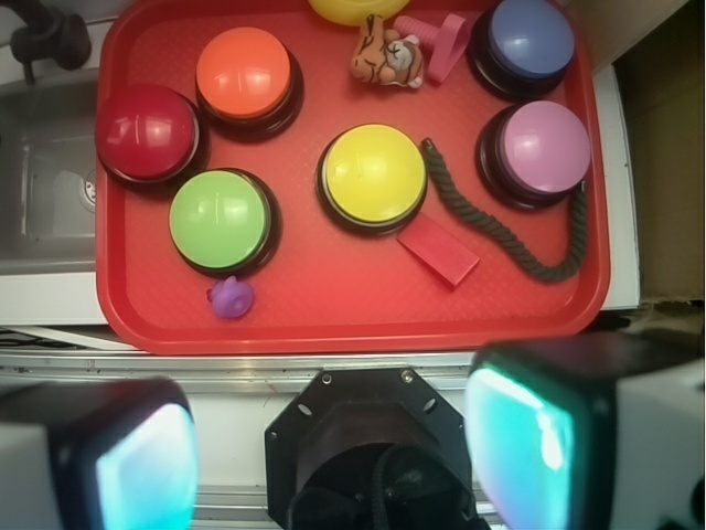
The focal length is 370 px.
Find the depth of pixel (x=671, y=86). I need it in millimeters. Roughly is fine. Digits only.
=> 266
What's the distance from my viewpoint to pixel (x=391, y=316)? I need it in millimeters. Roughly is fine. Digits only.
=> 288
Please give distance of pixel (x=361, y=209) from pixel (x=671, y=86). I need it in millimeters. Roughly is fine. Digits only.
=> 283
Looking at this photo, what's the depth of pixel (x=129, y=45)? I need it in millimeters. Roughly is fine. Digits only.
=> 296
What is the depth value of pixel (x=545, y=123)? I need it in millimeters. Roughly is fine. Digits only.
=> 262
